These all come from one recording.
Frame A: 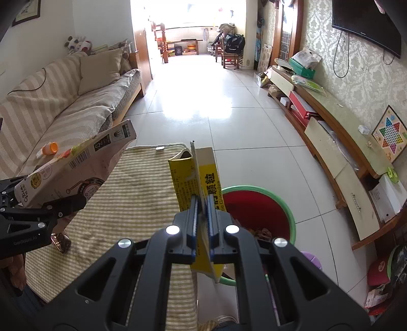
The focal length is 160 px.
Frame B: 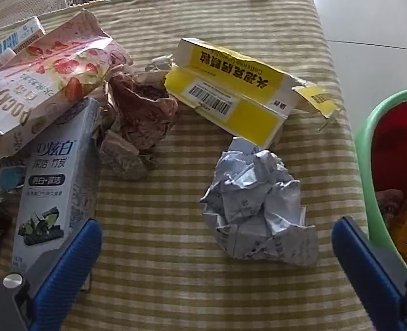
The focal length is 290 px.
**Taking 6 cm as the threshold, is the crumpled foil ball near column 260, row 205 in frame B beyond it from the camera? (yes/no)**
Yes

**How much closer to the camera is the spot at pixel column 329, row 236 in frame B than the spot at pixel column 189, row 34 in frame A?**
315.1 cm

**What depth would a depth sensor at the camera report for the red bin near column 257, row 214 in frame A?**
42.0 cm

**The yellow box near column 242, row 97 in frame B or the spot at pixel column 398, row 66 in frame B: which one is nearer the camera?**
The yellow box near column 242, row 97 in frame B

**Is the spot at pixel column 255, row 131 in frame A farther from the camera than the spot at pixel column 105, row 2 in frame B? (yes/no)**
Yes

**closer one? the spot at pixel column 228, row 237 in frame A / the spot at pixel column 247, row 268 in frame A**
The spot at pixel column 247, row 268 in frame A

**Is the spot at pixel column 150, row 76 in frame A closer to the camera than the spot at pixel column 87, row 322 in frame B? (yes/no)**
No

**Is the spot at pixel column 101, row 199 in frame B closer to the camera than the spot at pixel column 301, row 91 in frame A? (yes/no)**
Yes

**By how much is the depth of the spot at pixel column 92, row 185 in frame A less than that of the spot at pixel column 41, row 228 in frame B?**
3.2 cm

